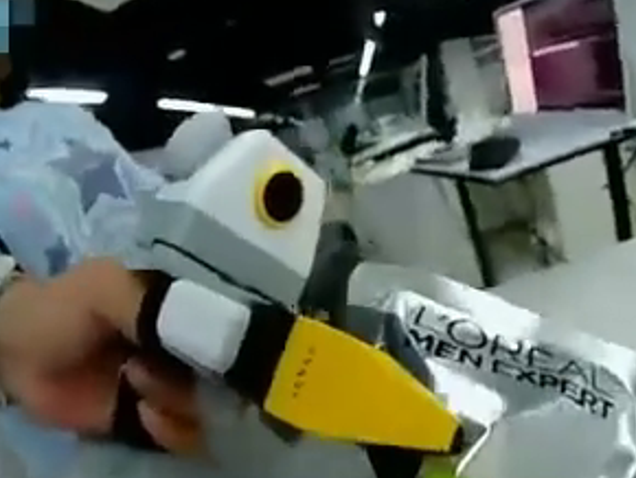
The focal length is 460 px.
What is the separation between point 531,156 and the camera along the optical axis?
543mm

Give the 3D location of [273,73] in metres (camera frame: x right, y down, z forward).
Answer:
(-0.652, -1.920, 5.253)

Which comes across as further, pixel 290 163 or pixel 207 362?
pixel 290 163

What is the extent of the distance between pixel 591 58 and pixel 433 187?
3.862 ft

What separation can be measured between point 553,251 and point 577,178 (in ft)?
1.207

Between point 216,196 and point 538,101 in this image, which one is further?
point 538,101

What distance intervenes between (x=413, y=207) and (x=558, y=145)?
1.234m

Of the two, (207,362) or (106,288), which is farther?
(106,288)

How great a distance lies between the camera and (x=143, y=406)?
18.4cm

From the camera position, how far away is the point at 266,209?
197 millimetres

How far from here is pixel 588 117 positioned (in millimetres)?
588

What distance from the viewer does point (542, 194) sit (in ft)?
6.047

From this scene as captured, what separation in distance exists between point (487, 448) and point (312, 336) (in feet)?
0.169

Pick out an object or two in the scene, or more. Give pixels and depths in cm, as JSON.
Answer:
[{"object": "monitor", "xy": [569, 42], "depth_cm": 61.1}]

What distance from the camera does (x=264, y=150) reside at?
19.8 centimetres

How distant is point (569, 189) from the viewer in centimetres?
175.0

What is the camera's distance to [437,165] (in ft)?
2.281

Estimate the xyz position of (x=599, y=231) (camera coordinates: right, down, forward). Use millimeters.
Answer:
(1221, -68, 1777)
